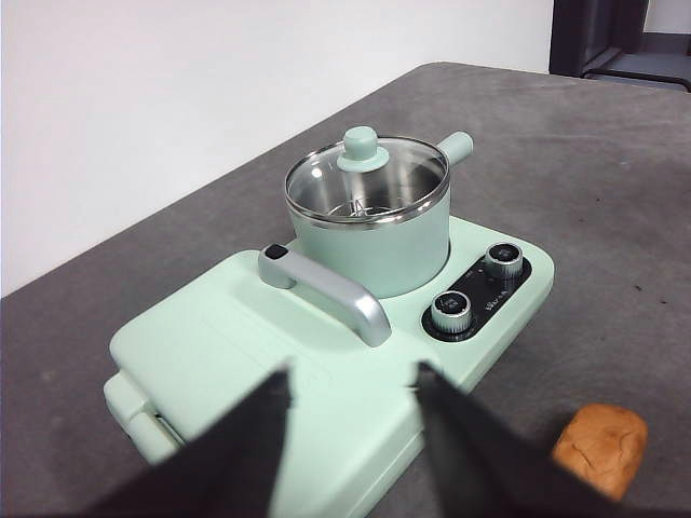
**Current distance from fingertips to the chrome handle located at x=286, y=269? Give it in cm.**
28.8 cm

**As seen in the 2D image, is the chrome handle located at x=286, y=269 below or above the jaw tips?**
above

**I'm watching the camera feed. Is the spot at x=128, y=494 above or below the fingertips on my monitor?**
below

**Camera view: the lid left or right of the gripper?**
right

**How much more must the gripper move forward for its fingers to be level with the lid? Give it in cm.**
36.5 cm

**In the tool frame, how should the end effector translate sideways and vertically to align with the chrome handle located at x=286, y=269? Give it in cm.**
left: 5.7 cm, down: 7.8 cm

